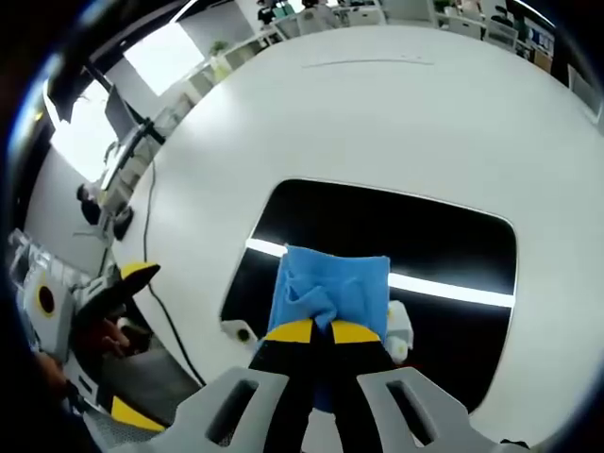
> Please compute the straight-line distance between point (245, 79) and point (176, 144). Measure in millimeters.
Roughly 282 millimeters
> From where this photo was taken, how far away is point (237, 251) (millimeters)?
Roughly 184 millimeters
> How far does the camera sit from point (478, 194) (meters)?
Roughly 0.127 meters
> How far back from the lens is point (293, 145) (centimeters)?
Roughly 22.1 centimeters
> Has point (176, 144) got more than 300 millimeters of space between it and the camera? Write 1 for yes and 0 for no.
1
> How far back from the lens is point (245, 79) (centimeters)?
Roughly 44.7 centimeters
